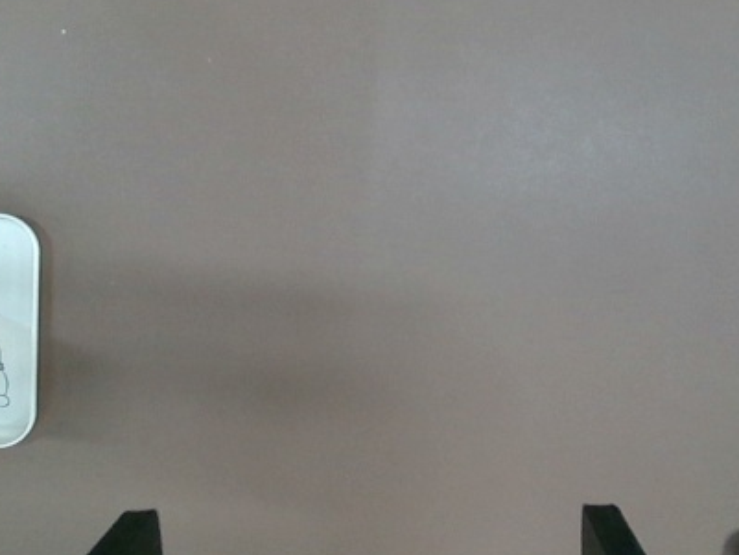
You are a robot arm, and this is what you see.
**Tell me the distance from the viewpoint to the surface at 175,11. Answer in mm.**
650 mm

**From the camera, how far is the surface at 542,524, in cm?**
67.6 cm

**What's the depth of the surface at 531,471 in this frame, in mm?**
671 mm

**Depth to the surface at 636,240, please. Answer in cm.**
64.1 cm

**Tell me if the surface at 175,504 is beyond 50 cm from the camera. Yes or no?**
yes

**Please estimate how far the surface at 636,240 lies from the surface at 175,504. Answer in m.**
0.501 m

